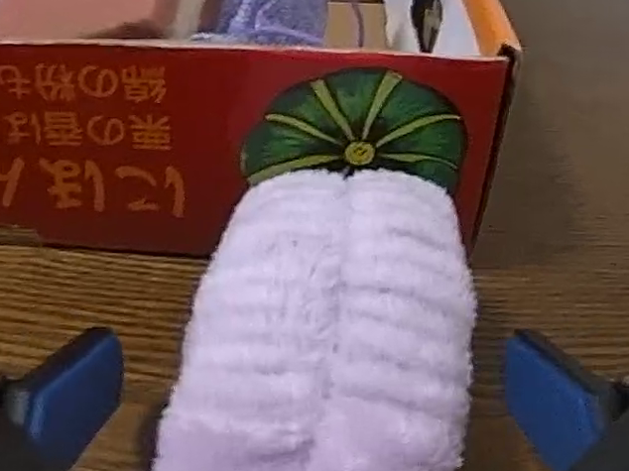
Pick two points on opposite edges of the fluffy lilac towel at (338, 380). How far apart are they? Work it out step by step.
Physical size ≈ 5.2 cm
Edges: (184, 345), (467, 410)
Apparent size = √((467 - 184)² + (410 - 345)²) = 290 px
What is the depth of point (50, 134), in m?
0.189
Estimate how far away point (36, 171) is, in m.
0.197
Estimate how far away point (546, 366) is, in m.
0.115
